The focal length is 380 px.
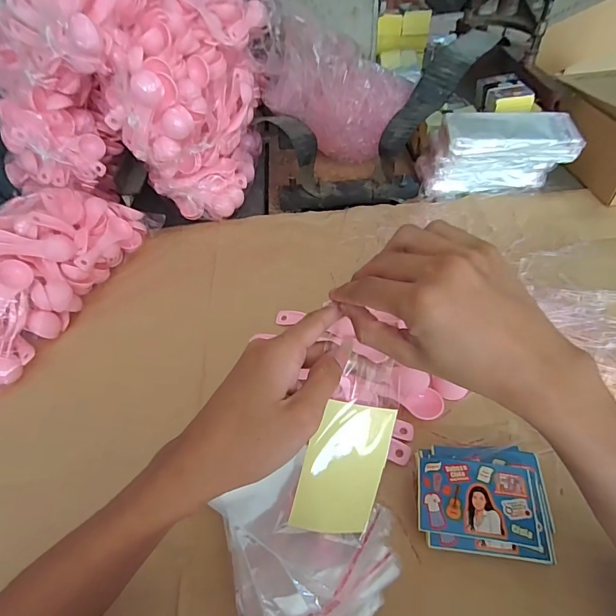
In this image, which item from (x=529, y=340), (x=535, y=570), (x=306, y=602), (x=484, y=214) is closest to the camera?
(x=529, y=340)

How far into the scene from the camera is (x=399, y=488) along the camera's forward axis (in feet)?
1.129

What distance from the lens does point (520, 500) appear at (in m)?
0.305

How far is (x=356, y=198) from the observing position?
25.60 inches

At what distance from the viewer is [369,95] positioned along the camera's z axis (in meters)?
0.634

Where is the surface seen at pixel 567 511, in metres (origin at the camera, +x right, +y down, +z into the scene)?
(0.213, 0.167, 0.303)

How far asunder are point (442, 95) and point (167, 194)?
483mm

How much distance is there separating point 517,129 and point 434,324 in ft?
1.717

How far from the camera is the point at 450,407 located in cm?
39.5

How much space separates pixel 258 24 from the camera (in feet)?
2.050

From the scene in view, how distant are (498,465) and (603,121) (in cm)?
57.5

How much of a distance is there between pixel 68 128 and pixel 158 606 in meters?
0.608

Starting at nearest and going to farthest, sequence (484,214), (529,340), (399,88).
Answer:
(529,340) → (484,214) → (399,88)

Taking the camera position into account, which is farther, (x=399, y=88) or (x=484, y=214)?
(x=399, y=88)

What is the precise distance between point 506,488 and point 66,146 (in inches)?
27.34

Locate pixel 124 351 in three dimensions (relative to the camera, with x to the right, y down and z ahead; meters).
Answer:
(-0.242, 0.059, 0.501)

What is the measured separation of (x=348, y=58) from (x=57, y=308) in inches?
21.20

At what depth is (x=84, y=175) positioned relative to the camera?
60.8 centimetres

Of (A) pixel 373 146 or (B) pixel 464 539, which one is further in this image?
(A) pixel 373 146

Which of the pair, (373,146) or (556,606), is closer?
(556,606)

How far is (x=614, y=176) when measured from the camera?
0.592 metres

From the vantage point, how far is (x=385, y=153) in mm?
670

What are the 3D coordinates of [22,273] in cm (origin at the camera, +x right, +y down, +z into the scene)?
(-34.5, -4.0, 46.4)
